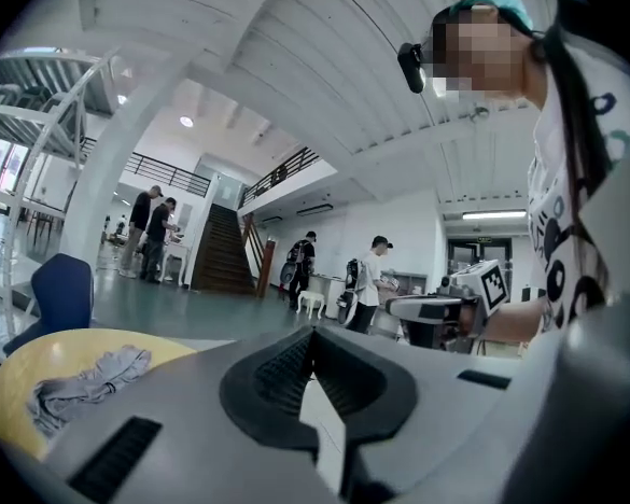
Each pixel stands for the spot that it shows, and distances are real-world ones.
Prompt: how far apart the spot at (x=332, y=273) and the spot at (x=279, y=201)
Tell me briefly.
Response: Roughly 2.20 m.

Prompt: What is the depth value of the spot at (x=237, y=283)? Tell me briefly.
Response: Looks like 3.57 m.

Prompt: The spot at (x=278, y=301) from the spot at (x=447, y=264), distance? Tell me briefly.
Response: Estimated: 4.85 m.

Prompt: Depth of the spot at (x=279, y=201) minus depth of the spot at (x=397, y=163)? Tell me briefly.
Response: 1.76 m behind.

